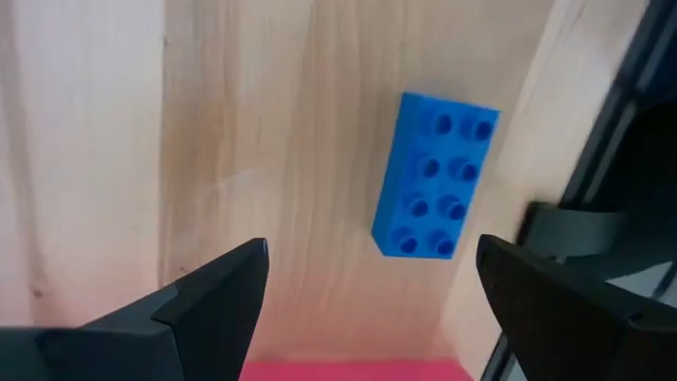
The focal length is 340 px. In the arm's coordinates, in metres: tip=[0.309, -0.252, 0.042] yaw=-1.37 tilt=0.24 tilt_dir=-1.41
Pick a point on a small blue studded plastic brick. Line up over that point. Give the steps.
Small blue studded plastic brick: at (445, 128)
Spot straight below the gripper: (341, 205)
Error right in the picture ≈ 0.033 m
Error up in the picture ≈ 0.035 m
Picture right, in the arm's axes = (cos(yaw), sin(yaw)) = (cos(-1.37), sin(-1.37)) = (0.199, -0.980)
Picture up, in the arm's axes = (-sin(yaw), cos(yaw)) = (0.980, 0.199)
Move = error right × picture right + error up × picture up = 0.033 × (0.199, -0.980) + 0.035 × (0.980, 0.199) = (0.041, -0.025) m
New position = tip + move = (0.309, -0.252) + (0.041, -0.025) = (0.350, -0.277) m
Distance to move = √(0.041² + (-0.025)²) = 0.048 m
Already lined up (within 0.02 m)? 0.048 ≥ 0.02, so no
